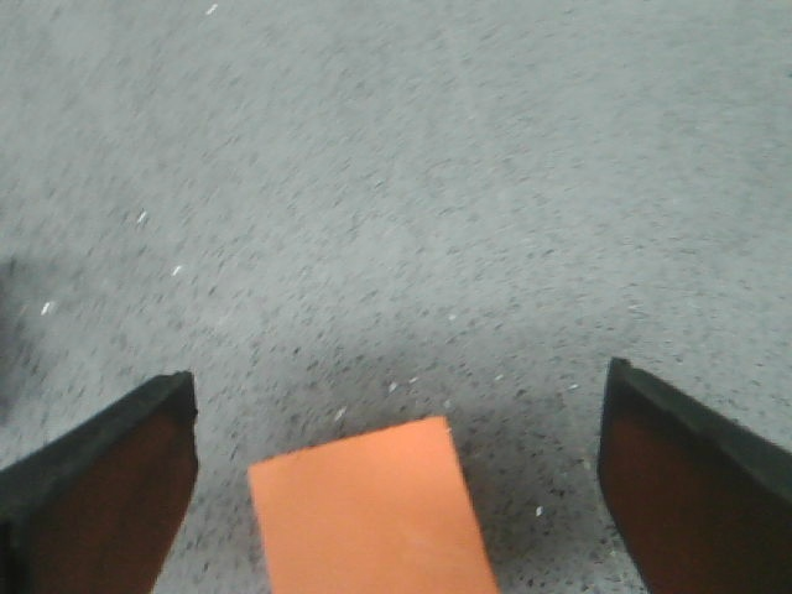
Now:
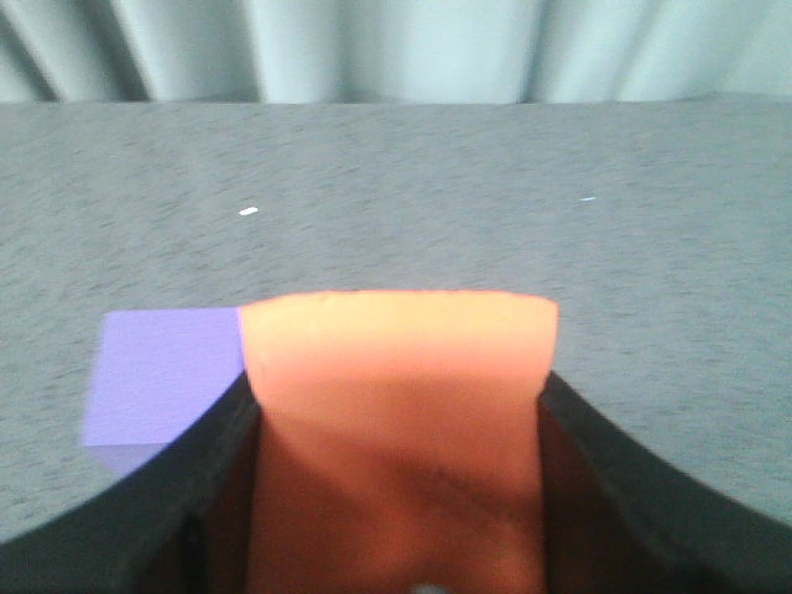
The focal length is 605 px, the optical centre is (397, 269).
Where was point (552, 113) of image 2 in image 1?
out of view
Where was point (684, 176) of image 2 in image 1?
[530, 47]
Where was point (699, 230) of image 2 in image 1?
[544, 107]
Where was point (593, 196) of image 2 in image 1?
[426, 74]
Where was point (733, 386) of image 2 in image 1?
[574, 277]
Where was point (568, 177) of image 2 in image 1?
[398, 54]
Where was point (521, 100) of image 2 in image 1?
out of view
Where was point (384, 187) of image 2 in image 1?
[169, 75]
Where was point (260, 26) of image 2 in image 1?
out of view
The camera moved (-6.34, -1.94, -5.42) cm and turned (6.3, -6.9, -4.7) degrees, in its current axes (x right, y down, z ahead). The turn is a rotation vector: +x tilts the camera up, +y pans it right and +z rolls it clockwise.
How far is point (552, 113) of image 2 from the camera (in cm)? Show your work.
In image 1: out of view, so can't triangulate
Estimated depth: about 43.8 cm
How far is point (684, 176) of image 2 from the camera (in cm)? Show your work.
In image 1: (530, 47)
Lens distortion: small
Without the rotation = (530, 47) rotated by (-6.3, 6.9, 4.7) degrees = (618, 128)
Parallax in x = 618 - 684 = -66 px
Pixels from centre = 618 - 397 = 221 px
Depth = (focal length * move right - pixels from centre * move ahead) / parallax = (605 * (-6.34) - 221 * (-5.42)) / (-66) = (-3835.7 - (-1197.82)) / (-66) = -2637.88 / (-66) = 40.0 cm
